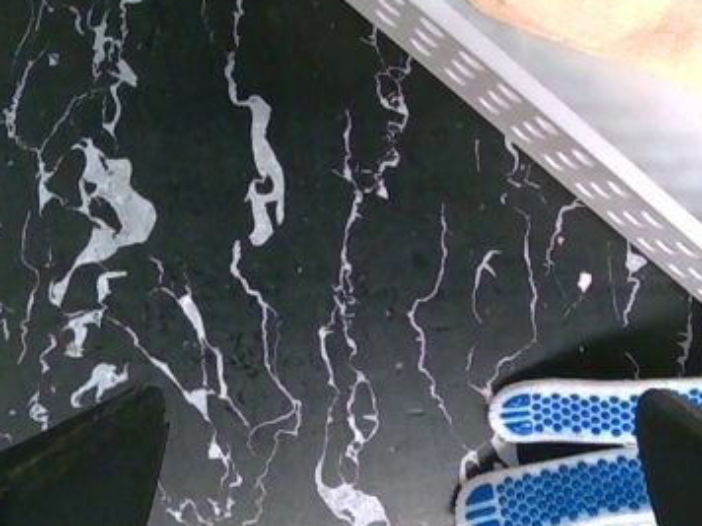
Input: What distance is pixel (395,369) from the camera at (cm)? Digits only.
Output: 28.8
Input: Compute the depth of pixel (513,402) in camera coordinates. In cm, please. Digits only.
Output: 28.4
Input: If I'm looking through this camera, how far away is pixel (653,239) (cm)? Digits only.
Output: 25.4
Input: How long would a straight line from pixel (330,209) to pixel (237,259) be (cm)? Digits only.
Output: 3.8
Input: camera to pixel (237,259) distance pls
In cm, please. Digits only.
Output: 28.4
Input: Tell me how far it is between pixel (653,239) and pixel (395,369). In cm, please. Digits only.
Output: 10.3
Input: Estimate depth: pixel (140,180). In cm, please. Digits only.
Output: 28.2
